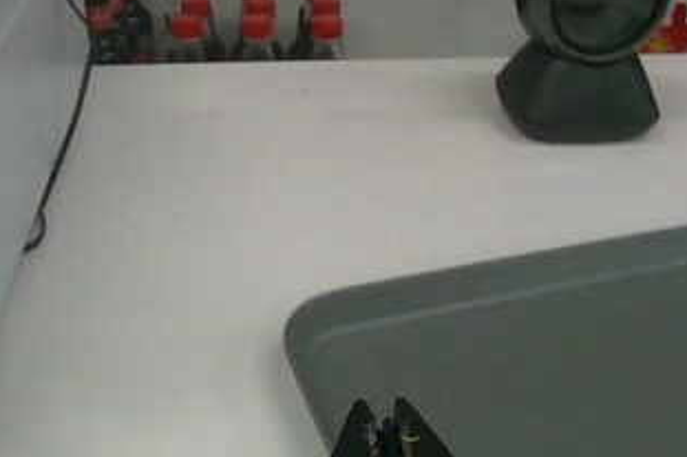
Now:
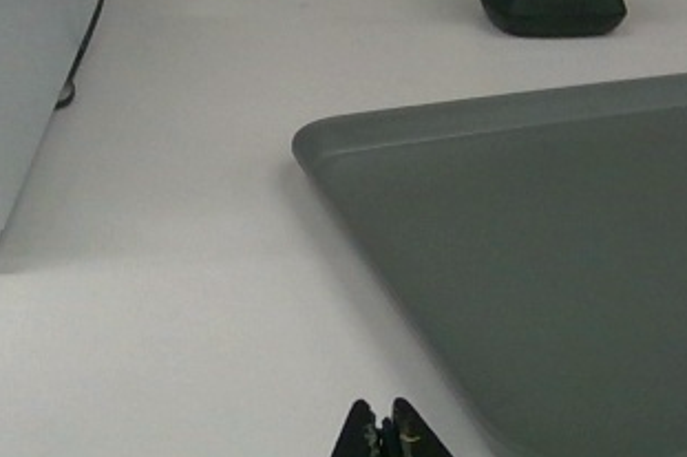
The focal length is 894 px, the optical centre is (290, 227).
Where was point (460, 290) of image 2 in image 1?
out of view
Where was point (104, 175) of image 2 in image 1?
[72, 355]
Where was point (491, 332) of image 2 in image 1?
out of view
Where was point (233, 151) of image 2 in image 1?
[219, 317]
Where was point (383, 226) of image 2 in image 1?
hidden
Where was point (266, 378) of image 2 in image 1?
out of view
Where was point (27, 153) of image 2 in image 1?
out of view
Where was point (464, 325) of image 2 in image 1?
out of view
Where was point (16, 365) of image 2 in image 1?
out of view
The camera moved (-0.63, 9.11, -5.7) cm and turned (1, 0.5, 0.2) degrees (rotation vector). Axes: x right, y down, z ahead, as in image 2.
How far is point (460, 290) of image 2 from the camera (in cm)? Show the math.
Same point in image 1: out of view, so can't triangulate
Depth ~ 35.3 cm
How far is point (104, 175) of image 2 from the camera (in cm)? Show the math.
Same point in image 1: (72, 355)
Lens distortion: small
With the camera's turn undone = (72, 355) rotated by (-1, -0.5, -0.2) degrees = (64, 372)
Disparity in y = 372 - 175 = 197 px
Pixels from centre = 372 - 227 = 145 px
Depth = (focal length * move down - pixels from centre * move ahead) / disparity = (894 * 9.11 - 145 * (-5.7)) / 197 = (8144.34 - (-826.5)) / 197 = 8970.84 / 197 = 45.5 cm
